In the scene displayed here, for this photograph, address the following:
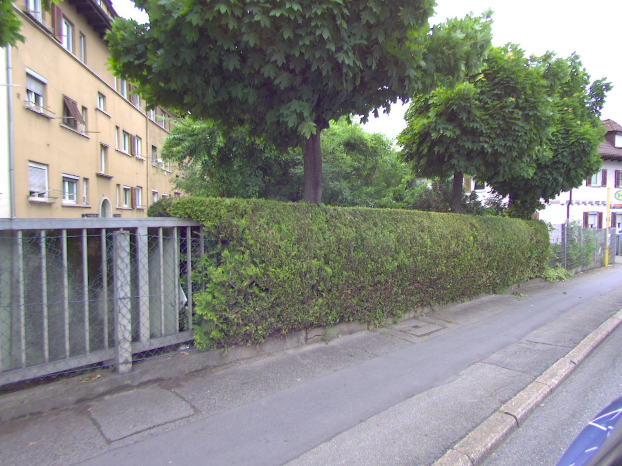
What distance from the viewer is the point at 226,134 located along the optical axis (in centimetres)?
503

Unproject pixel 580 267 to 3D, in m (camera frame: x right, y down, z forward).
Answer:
(9.45, 1.18, 14.33)

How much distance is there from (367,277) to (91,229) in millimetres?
3257

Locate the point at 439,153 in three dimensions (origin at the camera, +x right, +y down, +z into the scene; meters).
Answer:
(2.43, -1.47, 7.60)

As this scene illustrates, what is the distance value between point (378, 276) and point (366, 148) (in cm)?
831

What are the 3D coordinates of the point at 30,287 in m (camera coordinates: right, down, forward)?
(-2.06, 0.39, 2.76)

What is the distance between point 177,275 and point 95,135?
16902 mm

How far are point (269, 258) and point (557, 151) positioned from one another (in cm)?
894

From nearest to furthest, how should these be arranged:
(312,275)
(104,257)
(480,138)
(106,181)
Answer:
(104,257) → (312,275) → (480,138) → (106,181)

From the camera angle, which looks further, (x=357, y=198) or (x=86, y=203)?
(x=86, y=203)

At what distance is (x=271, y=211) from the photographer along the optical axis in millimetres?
4011

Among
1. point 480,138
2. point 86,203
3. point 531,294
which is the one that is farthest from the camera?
point 86,203

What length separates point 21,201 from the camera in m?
11.9

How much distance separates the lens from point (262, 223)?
389cm

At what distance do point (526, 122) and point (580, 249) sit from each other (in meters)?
9.91

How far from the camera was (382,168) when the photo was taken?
517 inches

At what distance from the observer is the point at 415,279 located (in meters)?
6.04

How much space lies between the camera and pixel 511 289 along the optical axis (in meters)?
9.24

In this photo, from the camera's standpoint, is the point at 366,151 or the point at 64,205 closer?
the point at 366,151

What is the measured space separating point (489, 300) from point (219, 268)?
597 centimetres

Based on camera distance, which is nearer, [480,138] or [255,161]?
[480,138]

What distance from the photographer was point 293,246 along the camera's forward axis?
13.6 ft

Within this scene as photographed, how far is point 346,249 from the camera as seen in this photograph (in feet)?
15.6
